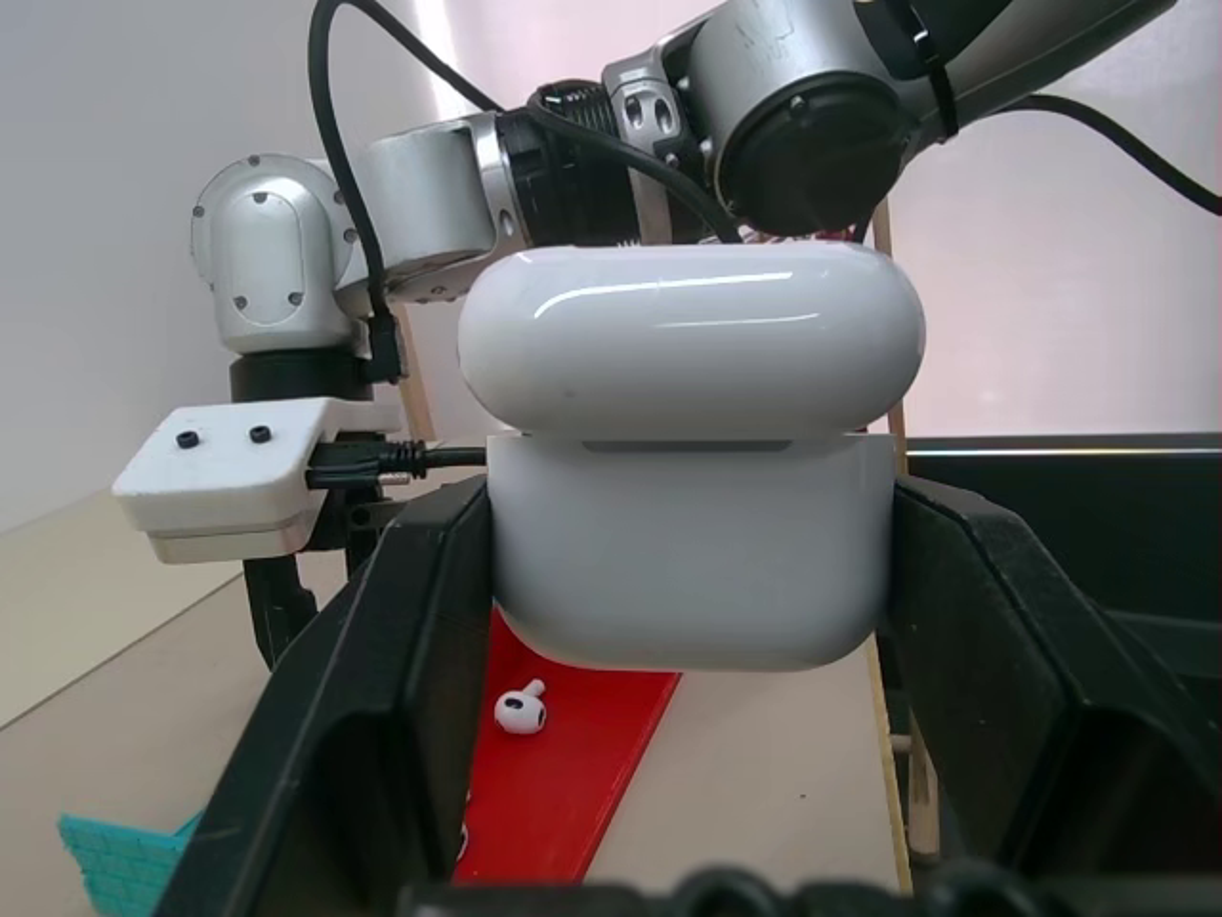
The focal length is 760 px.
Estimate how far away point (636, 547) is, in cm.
8.9
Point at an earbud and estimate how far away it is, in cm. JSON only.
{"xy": [520, 711], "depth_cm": 25.9}
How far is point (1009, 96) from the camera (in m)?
0.25
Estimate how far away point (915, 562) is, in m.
0.09
